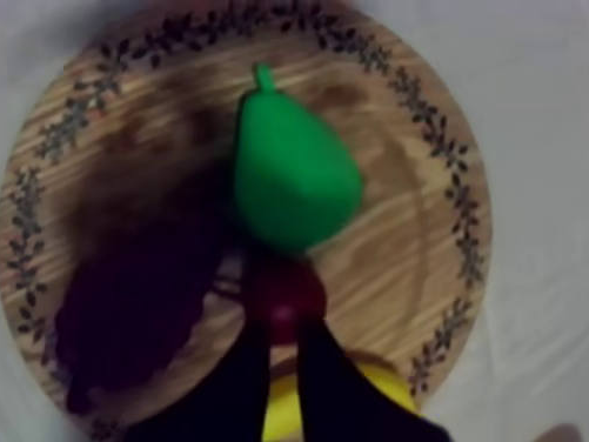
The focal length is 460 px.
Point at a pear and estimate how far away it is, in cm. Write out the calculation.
Pixel: (299, 181)
Edges: (237, 128), (341, 228)
Apparent span = √((341 − 237)² + (228 − 128)²) = 144 px
Real span ≈ 7.1 cm
Depth = focal length × real span / apparent span = 460 × 7.1 / 144 = 22.7 cm
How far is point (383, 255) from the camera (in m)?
0.279
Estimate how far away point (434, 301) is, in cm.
28.7
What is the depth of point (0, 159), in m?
0.211
